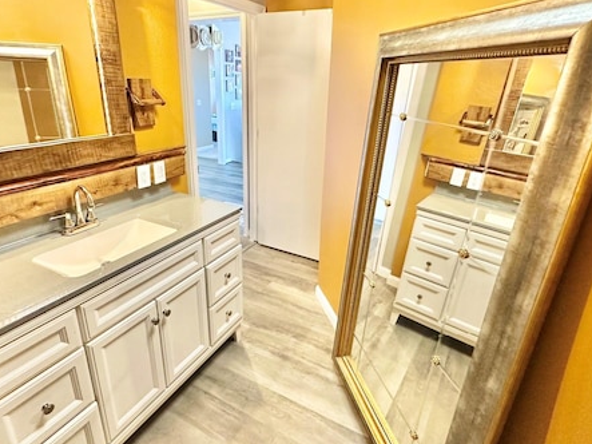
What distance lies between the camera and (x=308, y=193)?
2.64 metres

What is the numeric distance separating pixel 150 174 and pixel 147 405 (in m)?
1.07

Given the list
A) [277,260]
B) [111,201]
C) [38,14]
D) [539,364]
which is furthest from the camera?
[277,260]

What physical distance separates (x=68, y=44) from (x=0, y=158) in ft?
1.78

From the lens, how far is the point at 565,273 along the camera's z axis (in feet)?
2.28

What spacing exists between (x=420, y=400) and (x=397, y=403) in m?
0.12

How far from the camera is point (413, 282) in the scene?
137cm

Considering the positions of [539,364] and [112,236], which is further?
[112,236]

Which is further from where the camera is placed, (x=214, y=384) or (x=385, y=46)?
(x=214, y=384)

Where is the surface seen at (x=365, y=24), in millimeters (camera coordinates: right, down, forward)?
(320, -919, 1449)

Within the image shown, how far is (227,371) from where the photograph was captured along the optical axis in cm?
181

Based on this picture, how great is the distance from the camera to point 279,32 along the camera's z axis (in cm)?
229

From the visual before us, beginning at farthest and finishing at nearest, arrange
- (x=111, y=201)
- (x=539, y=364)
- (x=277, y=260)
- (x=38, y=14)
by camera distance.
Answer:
(x=277, y=260)
(x=111, y=201)
(x=38, y=14)
(x=539, y=364)

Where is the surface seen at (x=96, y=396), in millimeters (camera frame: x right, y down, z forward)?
(-709, 611, 1198)

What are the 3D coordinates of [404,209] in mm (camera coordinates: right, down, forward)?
(436, -60, 1331)

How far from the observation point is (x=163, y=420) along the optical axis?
1557 mm

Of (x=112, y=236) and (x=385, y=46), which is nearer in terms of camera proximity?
(x=385, y=46)

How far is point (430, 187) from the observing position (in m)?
1.21

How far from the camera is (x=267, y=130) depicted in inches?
103

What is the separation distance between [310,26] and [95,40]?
1404 millimetres

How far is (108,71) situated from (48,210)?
67 cm

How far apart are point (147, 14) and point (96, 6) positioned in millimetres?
287

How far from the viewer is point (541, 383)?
2.58ft
